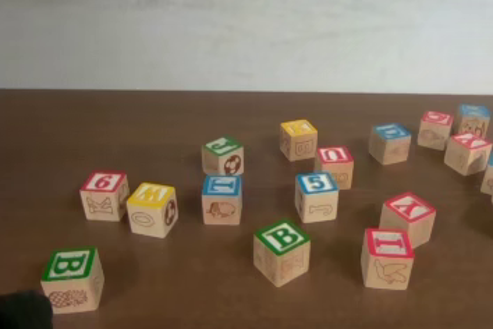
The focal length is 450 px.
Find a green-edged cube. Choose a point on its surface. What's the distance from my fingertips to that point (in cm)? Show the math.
Where the fingertips would meet: at (268, 311), depth ~ 9.5 cm
Green-edged cube: at (73, 280), depth ~ 28.6 cm
Ahead = object depth - fingertip depth = 28.6 - 9.5 = 19.1 cm
Right of the fingertips ~ -12.6 cm
Down from the fingertips ~ 4.8 cm
Straight-line distance = sqrt(ahead**2 + right**2 + down**2) = sqrt(19.1**2 + (-12.6)**2 + 4.8**2) = 23.4 cm
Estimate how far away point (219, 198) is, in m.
0.365
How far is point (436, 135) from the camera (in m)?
0.482
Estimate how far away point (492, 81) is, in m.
0.611
